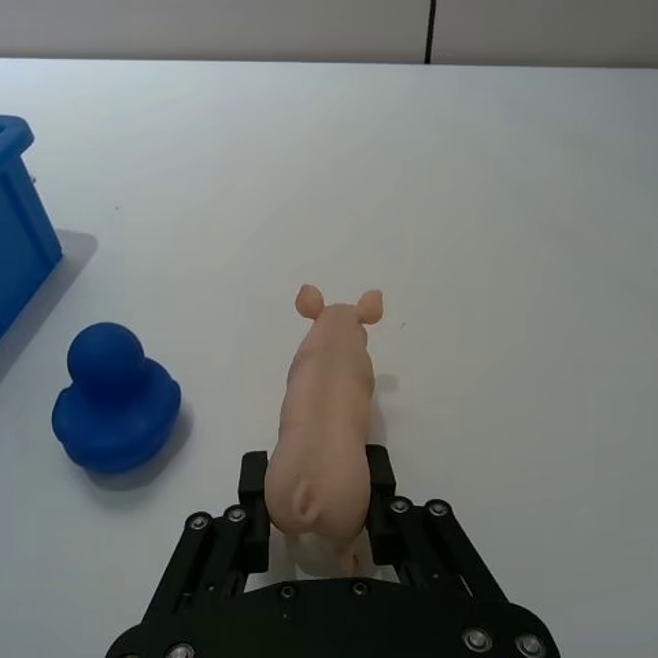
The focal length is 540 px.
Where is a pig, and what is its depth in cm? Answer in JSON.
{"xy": [318, 483], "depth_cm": 14.9}
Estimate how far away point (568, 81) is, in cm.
39.3
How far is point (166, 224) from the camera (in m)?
0.309
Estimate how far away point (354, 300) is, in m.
0.258
